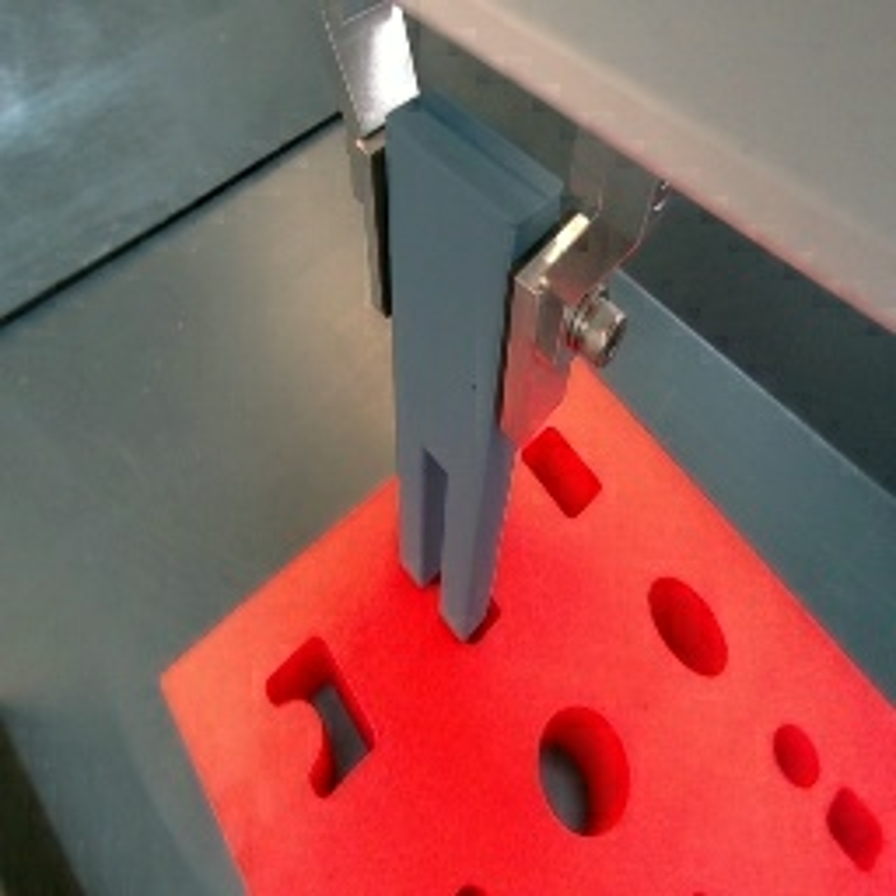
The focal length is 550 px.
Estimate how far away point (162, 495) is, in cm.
29.9
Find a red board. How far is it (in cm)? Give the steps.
Position in the image: (719, 740)
Opposite edges: (208, 635), (824, 635)
Size in pixels = 824 - 208 = 616 px
Actual size ≈ 26.3 cm
Distance = focal length × actual size / size in pixels = 550 × 26.3 / 616 = 23.5 cm
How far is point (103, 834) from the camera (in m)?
0.23
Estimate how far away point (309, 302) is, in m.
0.37
